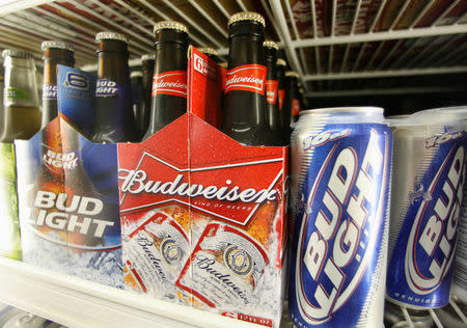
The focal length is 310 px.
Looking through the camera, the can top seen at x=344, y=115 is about 207 millimeters away.
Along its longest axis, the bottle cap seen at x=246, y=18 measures 26 millimeters.
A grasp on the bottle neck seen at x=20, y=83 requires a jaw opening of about 33 millimeters.
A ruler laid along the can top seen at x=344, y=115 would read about 56 millimeters.
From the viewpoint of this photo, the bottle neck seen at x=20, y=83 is 334 millimeters away.
